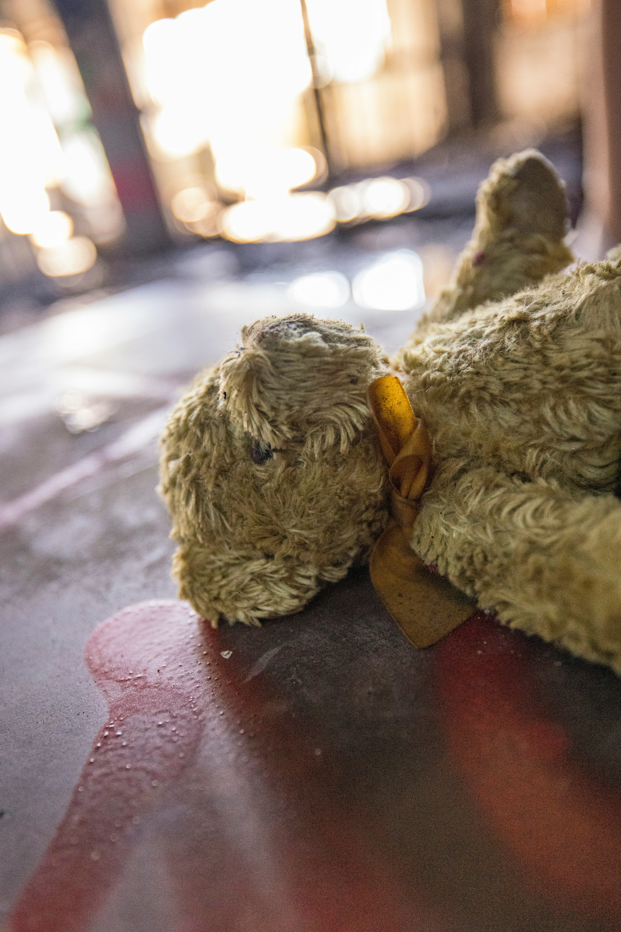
The physical width of the teddy bear head seen at (x=274, y=468) comes out to 9.5 cm.
The distance from the camera to the teddy bear head seen at (x=274, y=468) comes out to 22.7 cm.
The yellow ribbon seen at (x=393, y=547) lies at roughly 24.7 cm from the camera.
